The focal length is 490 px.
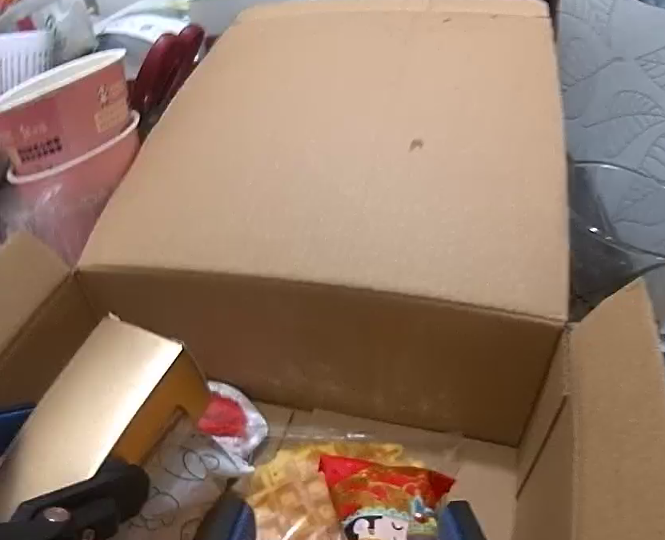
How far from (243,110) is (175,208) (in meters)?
0.073

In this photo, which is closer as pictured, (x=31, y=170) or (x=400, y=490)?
(x=400, y=490)

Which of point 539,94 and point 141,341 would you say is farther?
point 539,94

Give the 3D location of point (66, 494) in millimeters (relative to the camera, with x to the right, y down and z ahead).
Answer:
(-76, 59, 113)

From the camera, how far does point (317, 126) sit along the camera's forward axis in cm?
24.6

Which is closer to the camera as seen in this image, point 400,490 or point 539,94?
point 400,490

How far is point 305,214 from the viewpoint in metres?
0.216

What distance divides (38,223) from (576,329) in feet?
0.830

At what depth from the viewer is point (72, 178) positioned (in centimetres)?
23.6

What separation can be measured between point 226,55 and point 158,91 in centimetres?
5.1

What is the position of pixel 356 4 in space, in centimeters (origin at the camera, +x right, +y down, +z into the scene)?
(1.5, -19.5, 32.1)

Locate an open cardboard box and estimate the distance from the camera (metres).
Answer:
(358,187), 0.219 metres

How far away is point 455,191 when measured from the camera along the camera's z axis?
20.8cm

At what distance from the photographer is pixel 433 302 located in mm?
185

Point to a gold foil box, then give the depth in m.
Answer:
(102, 419), 0.148 m

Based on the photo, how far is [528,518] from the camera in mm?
166

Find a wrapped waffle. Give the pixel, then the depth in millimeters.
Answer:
[294,515], 174 millimeters

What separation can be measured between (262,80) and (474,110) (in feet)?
0.411

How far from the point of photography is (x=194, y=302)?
222 mm

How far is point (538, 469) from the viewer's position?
0.562 feet

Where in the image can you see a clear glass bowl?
[630,235]
